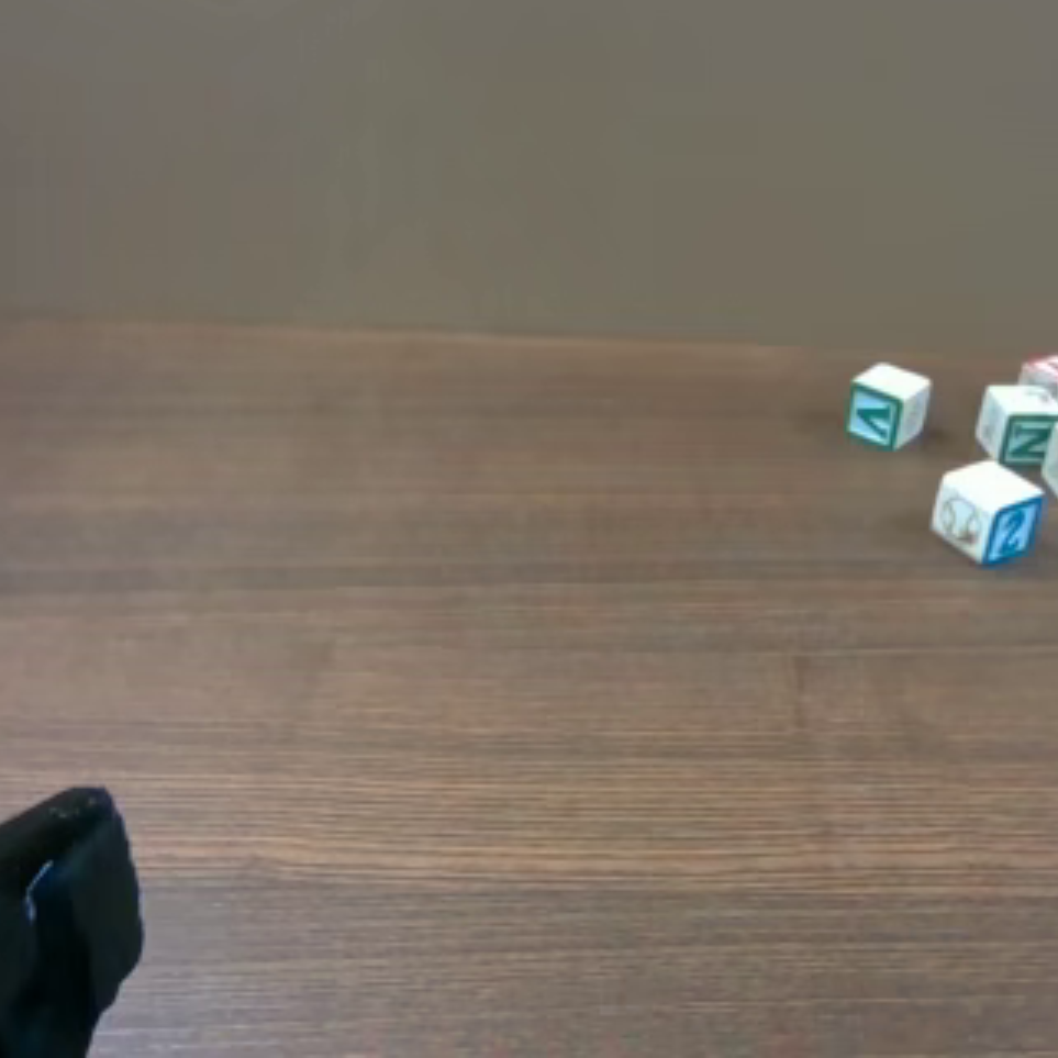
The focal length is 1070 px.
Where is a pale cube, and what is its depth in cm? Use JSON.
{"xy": [987, 512], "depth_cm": 43.4}
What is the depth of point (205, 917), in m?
0.281
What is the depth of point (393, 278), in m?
0.609
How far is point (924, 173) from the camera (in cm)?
58.5
